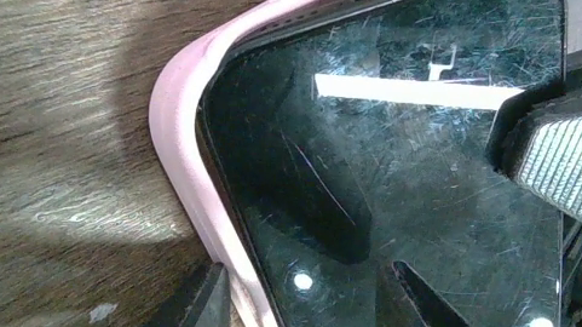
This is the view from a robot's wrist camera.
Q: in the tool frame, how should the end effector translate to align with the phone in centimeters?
0.8 to the right; 3.5 up
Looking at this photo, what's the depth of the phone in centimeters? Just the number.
8.7
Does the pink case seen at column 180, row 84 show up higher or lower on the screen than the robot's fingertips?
higher
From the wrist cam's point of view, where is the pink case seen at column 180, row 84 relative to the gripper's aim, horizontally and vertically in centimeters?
2.0 to the left; 4.4 up
